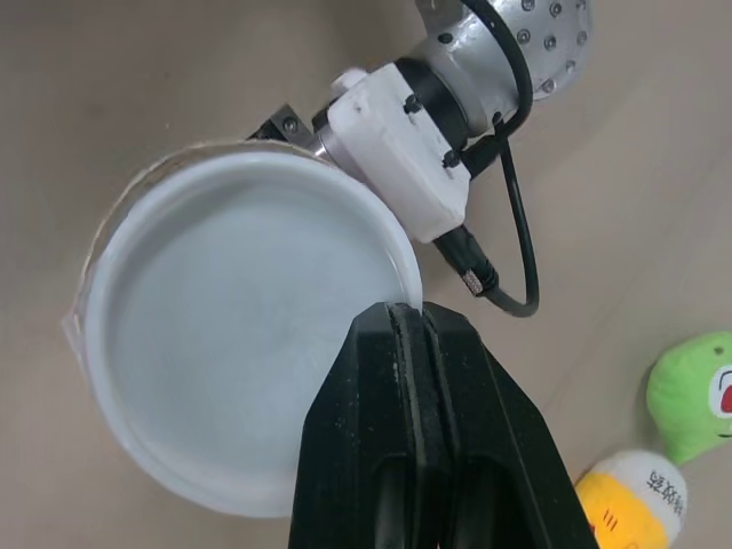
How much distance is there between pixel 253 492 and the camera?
95 mm

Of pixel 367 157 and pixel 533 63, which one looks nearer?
pixel 367 157

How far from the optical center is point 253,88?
232 millimetres

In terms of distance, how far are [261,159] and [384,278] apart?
3.8cm

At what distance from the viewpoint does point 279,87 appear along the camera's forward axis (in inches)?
9.31

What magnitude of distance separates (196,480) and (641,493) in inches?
12.68

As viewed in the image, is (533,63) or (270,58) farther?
(270,58)

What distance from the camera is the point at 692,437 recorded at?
1.082ft

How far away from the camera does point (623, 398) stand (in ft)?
1.122

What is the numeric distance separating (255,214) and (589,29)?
17.6cm

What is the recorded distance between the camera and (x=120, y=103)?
0.691ft

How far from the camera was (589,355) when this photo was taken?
1.072ft

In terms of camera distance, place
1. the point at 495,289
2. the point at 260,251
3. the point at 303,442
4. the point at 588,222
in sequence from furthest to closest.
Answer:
the point at 588,222 → the point at 495,289 → the point at 260,251 → the point at 303,442

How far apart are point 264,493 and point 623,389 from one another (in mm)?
333

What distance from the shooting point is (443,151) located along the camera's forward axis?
14.2cm

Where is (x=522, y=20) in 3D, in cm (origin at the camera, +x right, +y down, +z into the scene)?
(6.1, -10.0, 17.3)

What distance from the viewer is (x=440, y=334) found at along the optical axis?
7.5 cm

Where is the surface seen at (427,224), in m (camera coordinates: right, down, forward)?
(0.017, -0.014, 0.125)

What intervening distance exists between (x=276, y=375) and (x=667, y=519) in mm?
326

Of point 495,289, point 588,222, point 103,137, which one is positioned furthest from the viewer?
point 588,222

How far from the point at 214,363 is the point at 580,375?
0.986 feet

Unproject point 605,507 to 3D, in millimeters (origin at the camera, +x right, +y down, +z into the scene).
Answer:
(162, 157, 298)

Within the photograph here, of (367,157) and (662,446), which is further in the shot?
(662,446)
